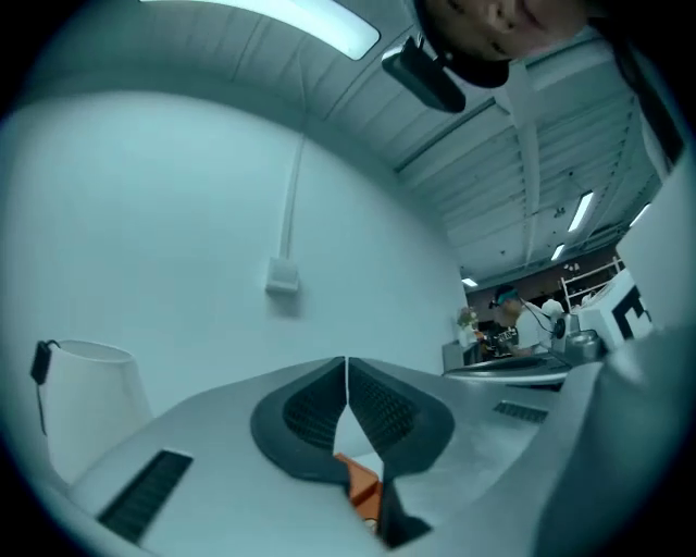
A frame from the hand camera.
1. Which sits further from the lens, the spot at pixel (481, 190) or the spot at pixel (382, 141)? Answer in a sentence.
Given the spot at pixel (382, 141) and the spot at pixel (481, 190), the farther one from the lens is the spot at pixel (481, 190).
2. What is the distance between the camera and the spot at pixel (282, 325)? (in inches) Answer in a sentence.
Relative to the camera, the spot at pixel (282, 325) sits at a depth of 16.6 inches.
3. I'd like the distance from the camera to the spot at pixel (243, 316). (in inches) Answer in a sentence.
From the lens, the spot at pixel (243, 316) is about 14.4 inches away.
4. distance from camera to the spot at pixel (232, 300)? (in inches) Answer in a sentence.
In this image, the depth of the spot at pixel (232, 300) is roughly 14.1 inches.
5. How far off is the spot at pixel (282, 267) from the spot at pixel (282, 325)? (in inches) Answer in a sentence.
distance from the spot at pixel (282, 325) to the spot at pixel (282, 267) is roughly 6.3 inches
6. distance from camera to the spot at pixel (257, 361)? (in inches) Answer in a sentence.
Along the camera's viewing axis, the spot at pixel (257, 361) is 13.9 inches out.
7. Find the distance between the spot at pixel (282, 267) and the camera. (in inches) Answer in a sentence.
The estimated depth of the spot at pixel (282, 267) from the camera is 16.5 inches.
